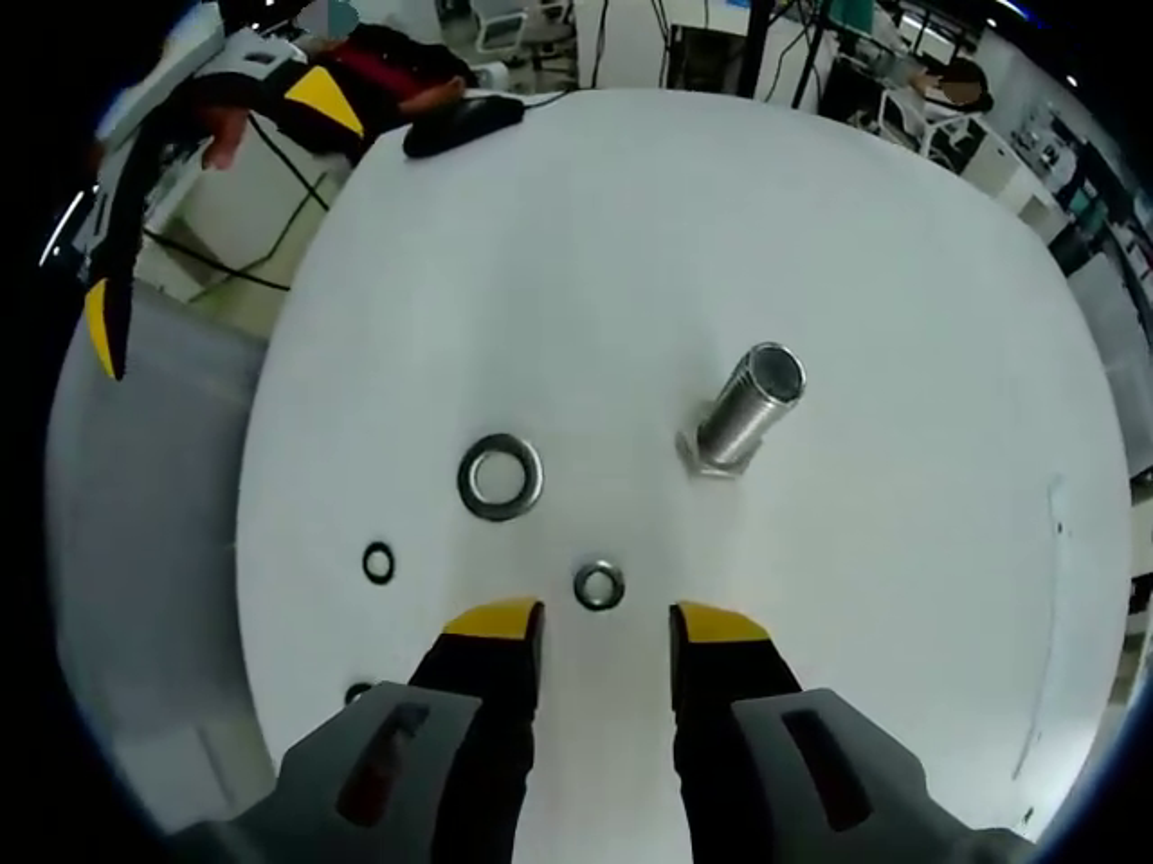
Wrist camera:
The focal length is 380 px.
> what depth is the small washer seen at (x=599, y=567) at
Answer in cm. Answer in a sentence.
In this image, the depth of the small washer seen at (x=599, y=567) is roughly 13.8 centimetres.
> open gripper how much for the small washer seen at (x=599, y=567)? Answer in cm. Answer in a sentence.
For the small washer seen at (x=599, y=567), the width is 1.9 centimetres.
